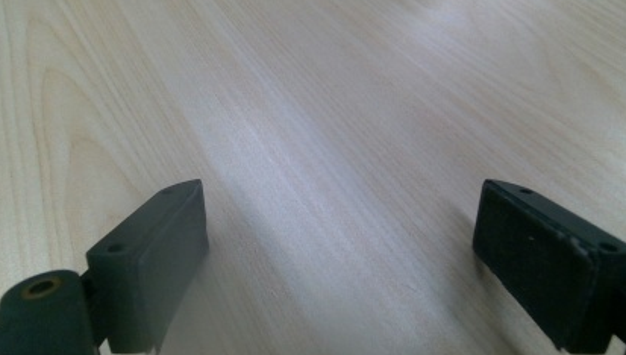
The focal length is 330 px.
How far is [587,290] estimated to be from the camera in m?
0.057

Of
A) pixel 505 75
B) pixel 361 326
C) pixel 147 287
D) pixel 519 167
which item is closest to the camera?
pixel 147 287

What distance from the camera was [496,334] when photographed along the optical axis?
3.55 inches

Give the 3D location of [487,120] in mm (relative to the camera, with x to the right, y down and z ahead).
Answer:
(66, -22, 125)

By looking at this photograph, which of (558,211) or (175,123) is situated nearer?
(558,211)

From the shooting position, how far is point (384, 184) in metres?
0.113

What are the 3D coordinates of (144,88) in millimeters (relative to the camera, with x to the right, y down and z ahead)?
(-69, -36, 133)

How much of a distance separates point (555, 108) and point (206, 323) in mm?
146

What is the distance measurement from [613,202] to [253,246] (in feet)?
0.389

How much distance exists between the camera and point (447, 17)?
6.05 inches

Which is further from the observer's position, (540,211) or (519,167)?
(519,167)

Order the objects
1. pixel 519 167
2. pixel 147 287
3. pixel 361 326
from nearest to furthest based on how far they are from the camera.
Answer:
1. pixel 147 287
2. pixel 361 326
3. pixel 519 167

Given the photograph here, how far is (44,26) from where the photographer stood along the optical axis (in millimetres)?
152

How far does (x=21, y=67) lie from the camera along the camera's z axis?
13.9 cm

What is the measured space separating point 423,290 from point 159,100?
0.387 ft

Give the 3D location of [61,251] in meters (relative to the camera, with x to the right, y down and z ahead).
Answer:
(-0.078, 0.023, 0.101)

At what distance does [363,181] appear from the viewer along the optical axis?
0.113 meters

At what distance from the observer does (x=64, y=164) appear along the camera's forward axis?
4.56 inches

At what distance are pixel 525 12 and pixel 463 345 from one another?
152 millimetres

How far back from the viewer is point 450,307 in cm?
9.4

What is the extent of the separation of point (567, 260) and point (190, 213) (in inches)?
3.14

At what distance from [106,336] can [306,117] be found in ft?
0.299

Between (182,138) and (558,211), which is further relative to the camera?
(182,138)
